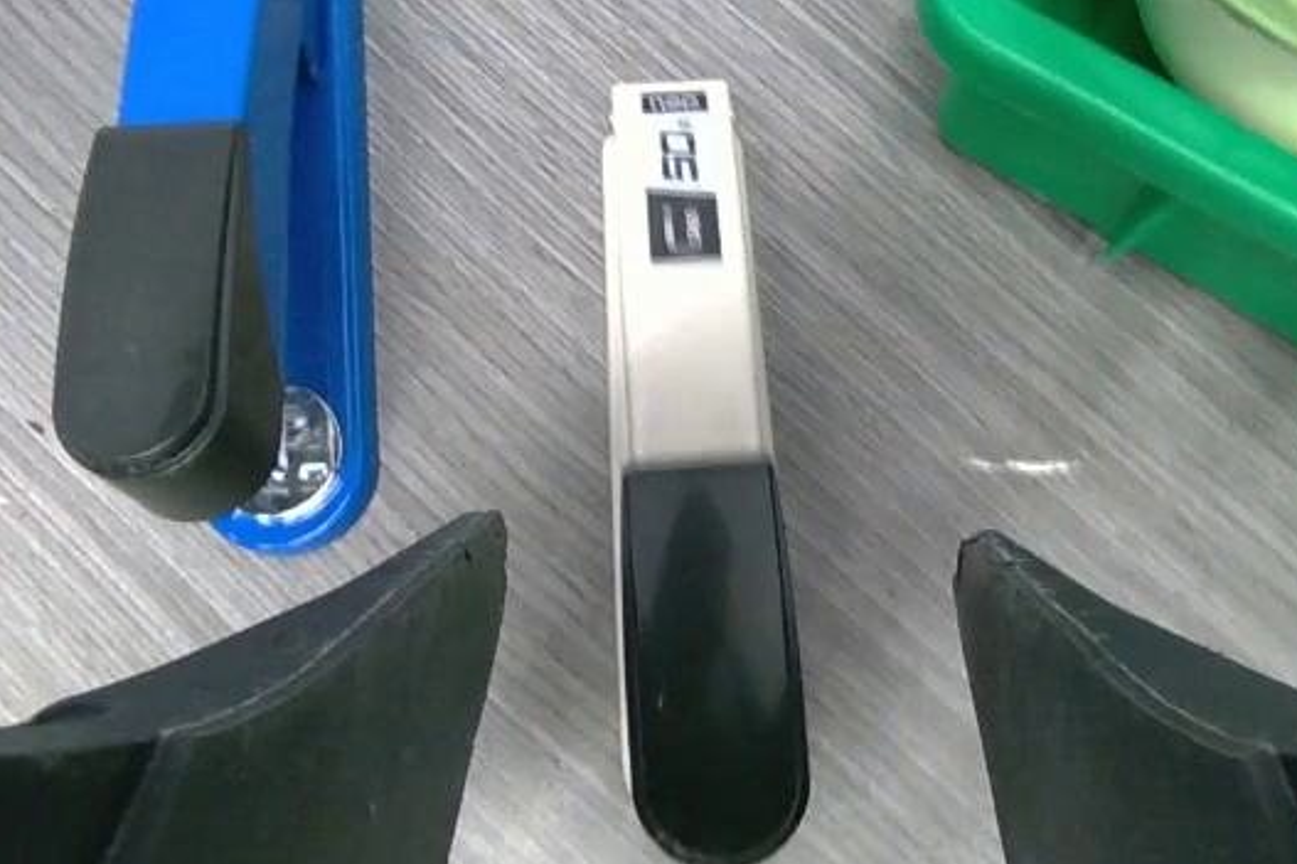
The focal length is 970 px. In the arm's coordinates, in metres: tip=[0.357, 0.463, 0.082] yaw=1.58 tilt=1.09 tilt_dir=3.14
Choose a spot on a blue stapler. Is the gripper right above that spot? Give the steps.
Blue stapler: at (210, 210)
Spot straight below the gripper: (726, 548)
Gap right in the picture ≈ -0.087 m
Gap up in the picture ≈ 0.054 m
Picture right, in the arm's axes = (cos(yaw), sin(yaw)) = (cos(1.58), sin(1.58)) = (-0.009, 1.000)
Picture up, in the arm's axes = (-sin(yaw), cos(yaw)) = (-1.000, -0.009)
Move = gap right × picture right + gap up × picture up = -0.087 × (-0.009, 1.000) + 0.054 × (-1.000, -0.009) = (-0.053, -0.087) m
Goal = tip + move = (0.357, 0.463) + (-0.053, -0.087) = (0.304, 0.376) m
Distance to move = √((-0.053)² + (-0.087)²) = 0.102 m
Lined up (within 0.02 m)? 0.102 ≥ 0.02, so no
